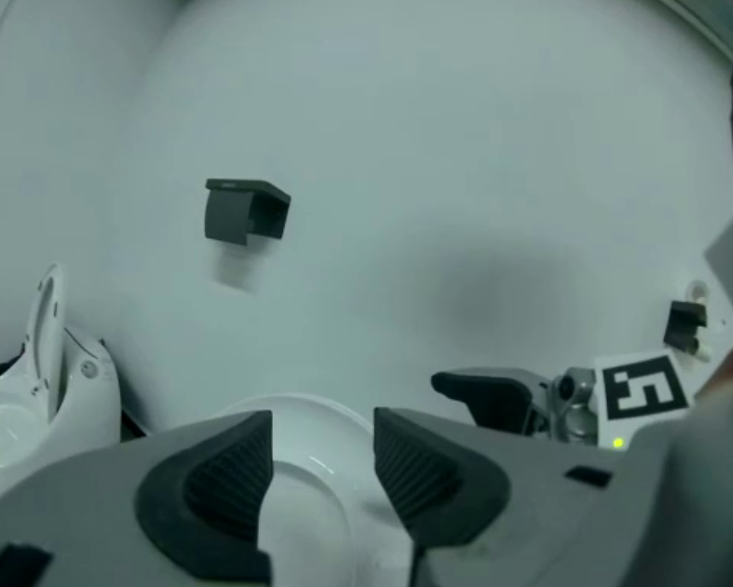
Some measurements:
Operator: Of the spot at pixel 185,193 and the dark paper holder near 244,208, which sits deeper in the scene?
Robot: the spot at pixel 185,193
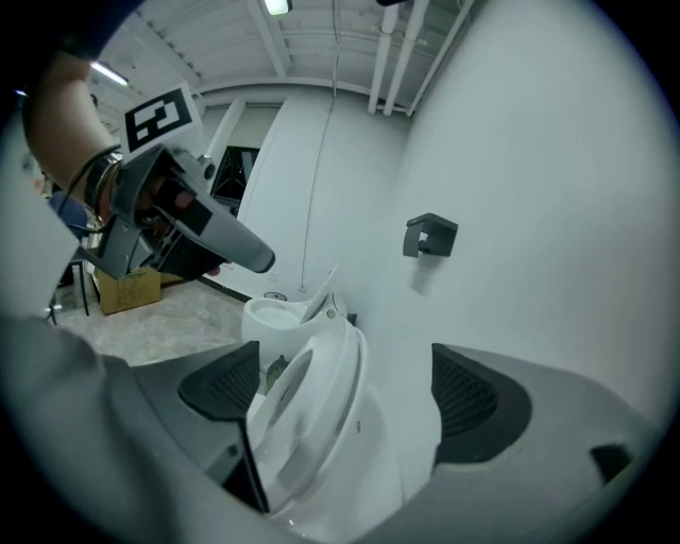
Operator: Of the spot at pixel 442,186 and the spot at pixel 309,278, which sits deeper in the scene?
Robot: the spot at pixel 309,278
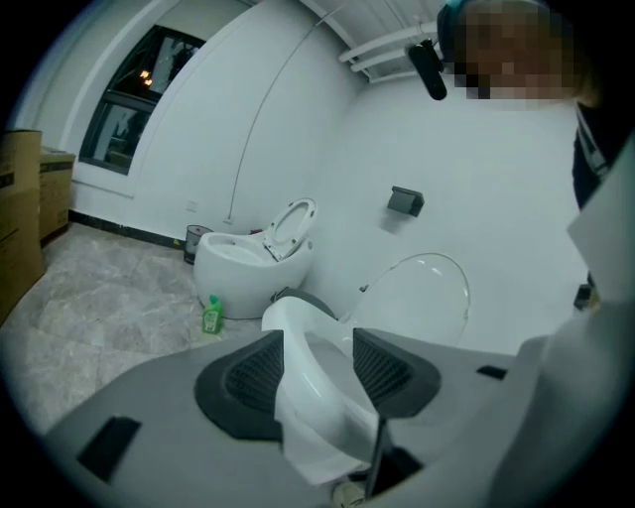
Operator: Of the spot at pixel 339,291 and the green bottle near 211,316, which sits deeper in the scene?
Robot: the spot at pixel 339,291
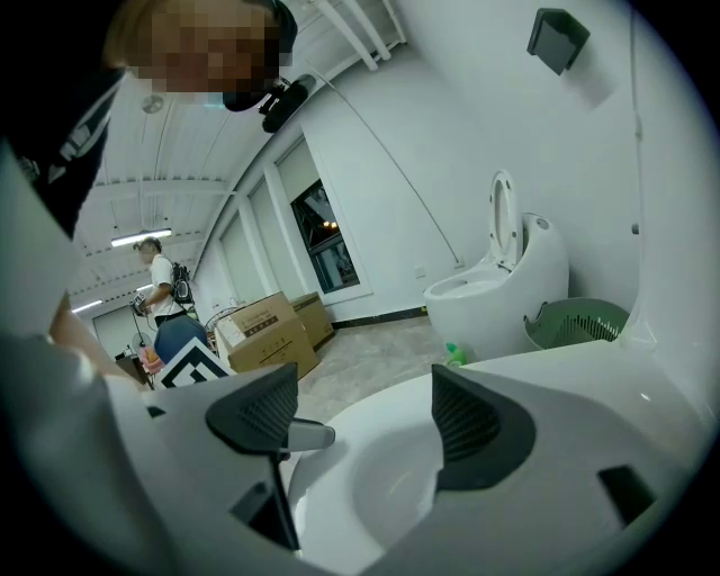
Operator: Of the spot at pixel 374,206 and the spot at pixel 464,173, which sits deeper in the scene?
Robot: the spot at pixel 374,206
